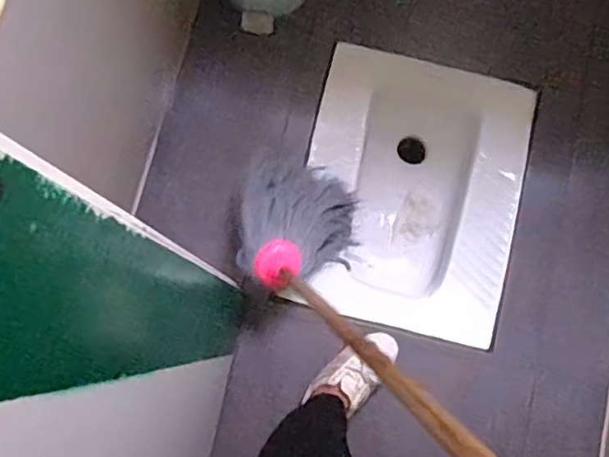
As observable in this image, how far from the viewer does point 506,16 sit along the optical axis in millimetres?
1211

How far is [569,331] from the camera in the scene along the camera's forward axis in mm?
1157

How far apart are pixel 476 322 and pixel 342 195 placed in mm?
368

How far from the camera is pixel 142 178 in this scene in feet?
4.035

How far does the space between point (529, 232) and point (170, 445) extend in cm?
80.3

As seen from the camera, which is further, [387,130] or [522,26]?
[387,130]

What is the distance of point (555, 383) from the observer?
1151 mm

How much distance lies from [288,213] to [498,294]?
447 mm

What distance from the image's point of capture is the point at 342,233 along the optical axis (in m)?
1.175

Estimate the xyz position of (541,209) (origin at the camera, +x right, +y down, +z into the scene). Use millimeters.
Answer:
(489, -38, 1182)

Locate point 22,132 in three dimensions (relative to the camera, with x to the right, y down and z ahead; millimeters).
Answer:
(-468, -160, 1017)

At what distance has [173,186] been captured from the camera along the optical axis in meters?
1.254

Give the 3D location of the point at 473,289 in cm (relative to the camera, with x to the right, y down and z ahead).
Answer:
(33.7, 12.1, 115.5)

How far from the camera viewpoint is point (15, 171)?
28.6cm

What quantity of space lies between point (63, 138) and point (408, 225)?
716mm

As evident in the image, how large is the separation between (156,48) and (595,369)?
1066mm

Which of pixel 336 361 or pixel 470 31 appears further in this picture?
pixel 470 31

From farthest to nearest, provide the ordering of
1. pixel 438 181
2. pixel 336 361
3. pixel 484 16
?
1. pixel 438 181
2. pixel 484 16
3. pixel 336 361

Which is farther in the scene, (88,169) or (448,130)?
(448,130)

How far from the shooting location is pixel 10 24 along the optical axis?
0.942 m

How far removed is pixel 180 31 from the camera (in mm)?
1193

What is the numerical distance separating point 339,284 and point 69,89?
61.3cm

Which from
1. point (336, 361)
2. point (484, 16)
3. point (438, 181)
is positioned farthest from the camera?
point (438, 181)
